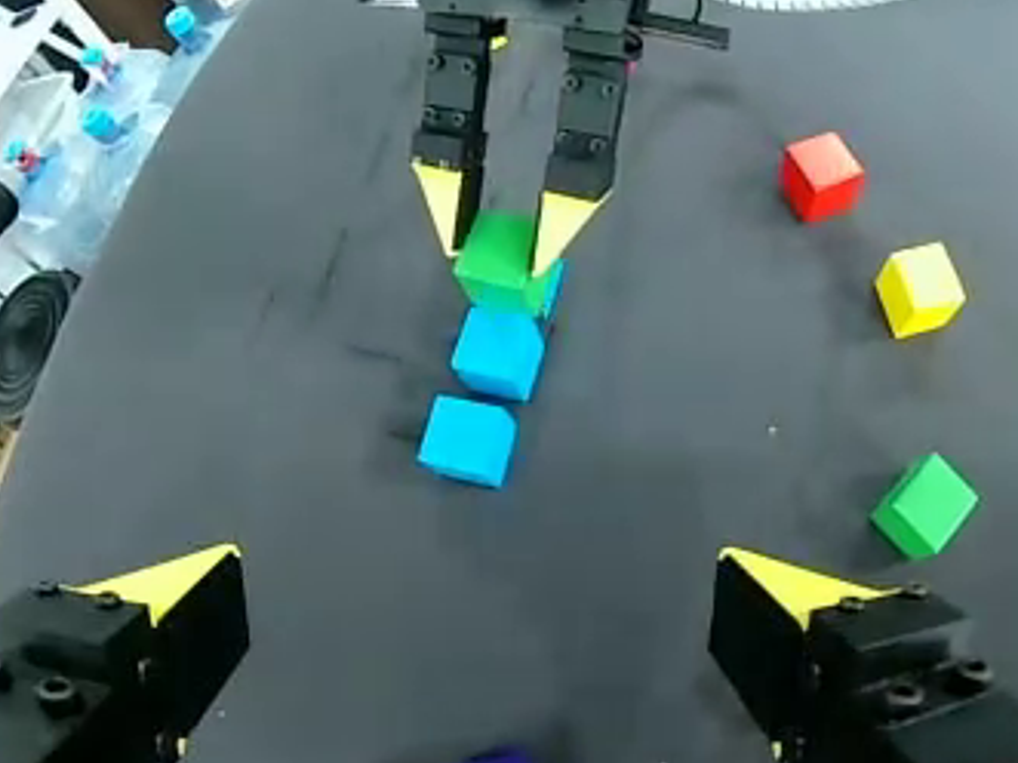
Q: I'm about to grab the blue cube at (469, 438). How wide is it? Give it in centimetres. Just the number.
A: 3.8
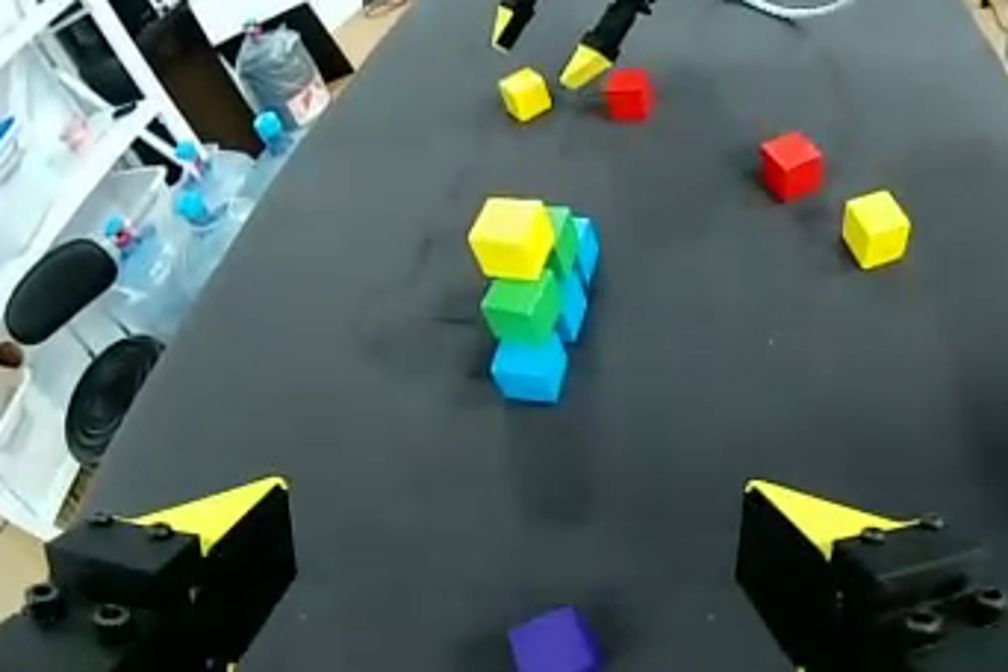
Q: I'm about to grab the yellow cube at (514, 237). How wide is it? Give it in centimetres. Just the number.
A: 4.2
